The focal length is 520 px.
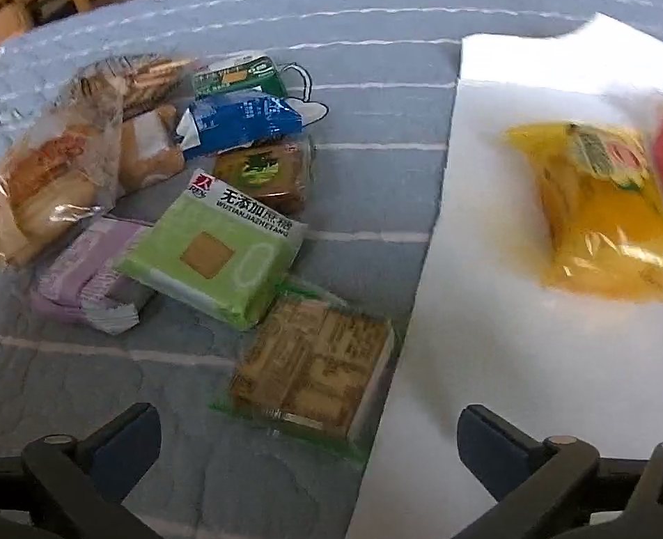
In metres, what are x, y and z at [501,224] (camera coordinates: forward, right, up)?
(0.190, 0.064, 0.017)

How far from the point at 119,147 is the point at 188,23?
0.697 ft

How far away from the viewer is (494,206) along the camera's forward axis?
19.7 cm

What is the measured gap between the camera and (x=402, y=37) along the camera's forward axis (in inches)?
12.27

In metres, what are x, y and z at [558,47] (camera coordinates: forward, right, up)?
(0.251, 0.125, 0.124)

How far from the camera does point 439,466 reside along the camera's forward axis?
0.440 feet

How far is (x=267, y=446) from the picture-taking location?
5.81 inches

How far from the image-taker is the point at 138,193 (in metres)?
0.238

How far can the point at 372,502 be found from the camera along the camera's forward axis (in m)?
0.130

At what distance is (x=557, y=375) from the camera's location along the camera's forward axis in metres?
0.146

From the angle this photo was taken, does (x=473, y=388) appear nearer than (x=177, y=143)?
Yes

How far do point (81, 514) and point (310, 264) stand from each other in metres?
0.138

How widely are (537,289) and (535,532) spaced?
0.390ft

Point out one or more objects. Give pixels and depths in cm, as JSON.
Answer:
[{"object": "cracker pack", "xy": [315, 363], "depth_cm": 15.8}]

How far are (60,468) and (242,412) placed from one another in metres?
0.085

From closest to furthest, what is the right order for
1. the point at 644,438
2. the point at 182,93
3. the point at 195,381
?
1. the point at 644,438
2. the point at 195,381
3. the point at 182,93

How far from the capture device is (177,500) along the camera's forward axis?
0.453 feet

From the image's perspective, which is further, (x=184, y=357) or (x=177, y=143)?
(x=177, y=143)
